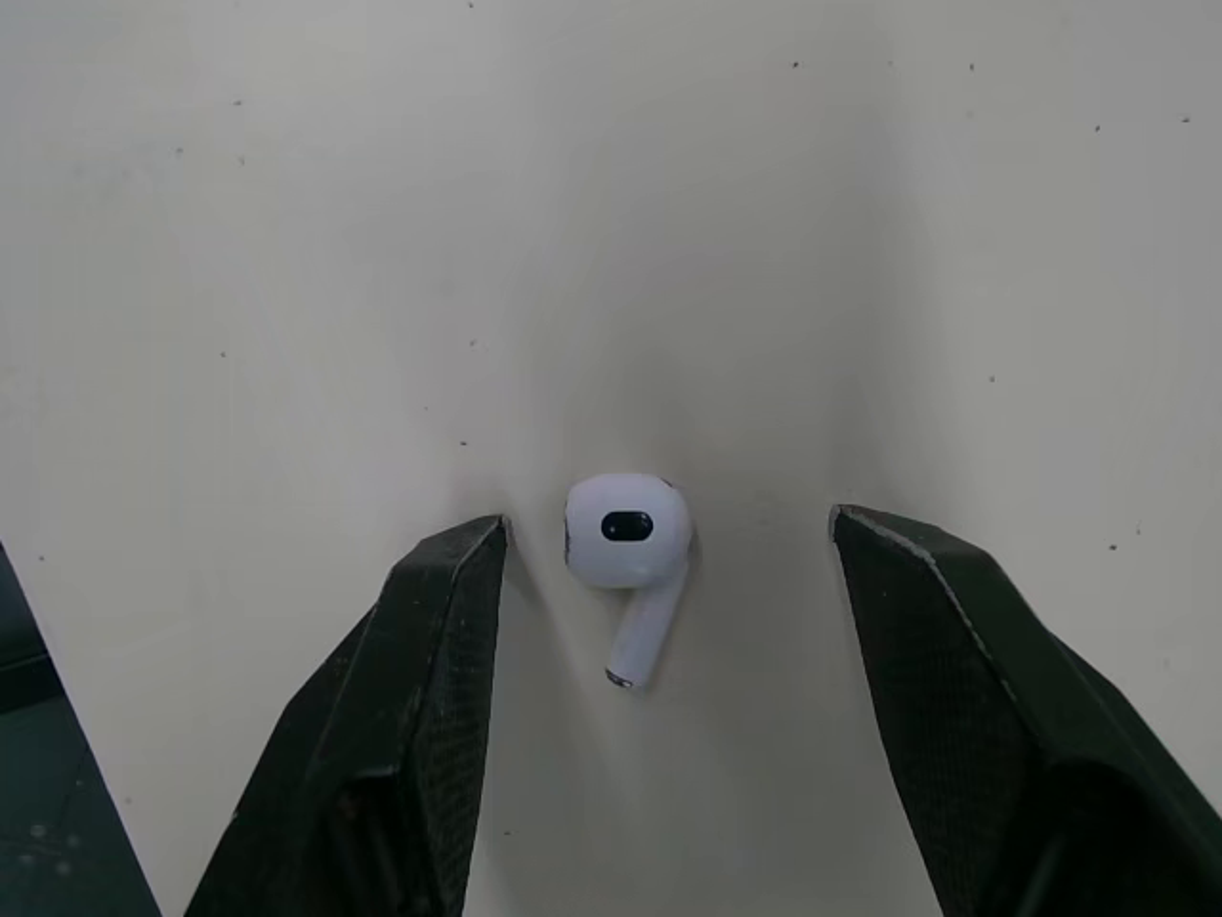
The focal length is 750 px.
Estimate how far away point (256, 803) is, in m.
0.06
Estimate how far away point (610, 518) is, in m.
0.10
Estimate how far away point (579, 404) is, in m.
0.11
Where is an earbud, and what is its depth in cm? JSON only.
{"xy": [625, 520], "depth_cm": 10.1}
